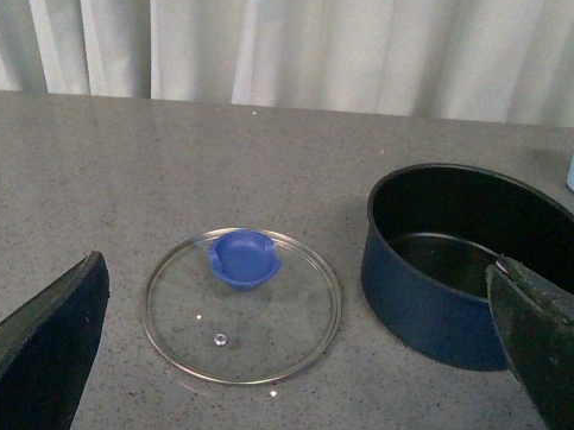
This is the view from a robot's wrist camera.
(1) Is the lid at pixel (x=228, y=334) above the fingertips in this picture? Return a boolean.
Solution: False.
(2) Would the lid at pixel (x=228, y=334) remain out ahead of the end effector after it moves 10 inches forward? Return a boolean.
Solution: False
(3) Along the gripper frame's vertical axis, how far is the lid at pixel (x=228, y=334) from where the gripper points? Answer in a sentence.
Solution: The TCP, moving up or down in the gripper's frame to center on the lid at pixel (x=228, y=334), needs to go 23.2 centimeters down.
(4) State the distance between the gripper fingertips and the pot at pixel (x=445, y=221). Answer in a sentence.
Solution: Right now, the pot at pixel (x=445, y=221) is 41.2 centimeters from the gripper tips.
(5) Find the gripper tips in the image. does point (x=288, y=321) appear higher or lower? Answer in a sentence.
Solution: In the image, point (x=288, y=321) appears lower than the gripper tips.
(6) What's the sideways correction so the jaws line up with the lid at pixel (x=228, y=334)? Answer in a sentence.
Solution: In the left-right direction, the lid at pixel (x=228, y=334) is displaced from the claw by 2.5 centimeters left.
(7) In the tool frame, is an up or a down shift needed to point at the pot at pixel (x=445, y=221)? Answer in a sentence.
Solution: To aim directly at the pot at pixel (x=445, y=221), the end effector must shift, in its own frame, down.
